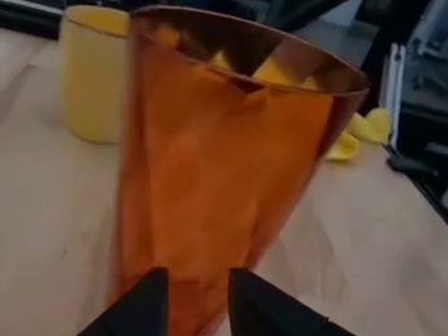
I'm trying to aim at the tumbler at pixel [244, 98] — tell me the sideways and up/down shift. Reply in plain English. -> To line the gripper up with the tumbler at pixel [244, 98], it should move 1.2 cm to the right and 4.6 cm up.
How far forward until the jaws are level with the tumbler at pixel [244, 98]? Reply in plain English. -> The remaining forward travel before the fingers are even with the tumbler at pixel [244, 98] is 3.0 cm.
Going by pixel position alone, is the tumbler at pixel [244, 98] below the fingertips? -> No.
